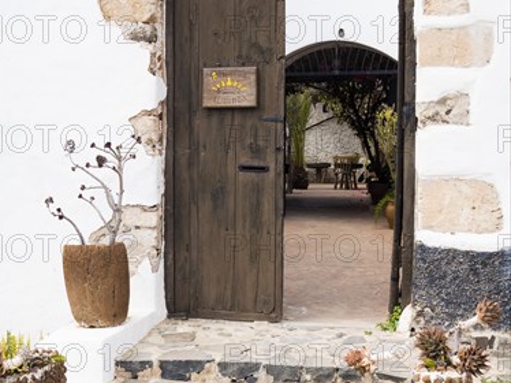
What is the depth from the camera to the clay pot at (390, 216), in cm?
889.5
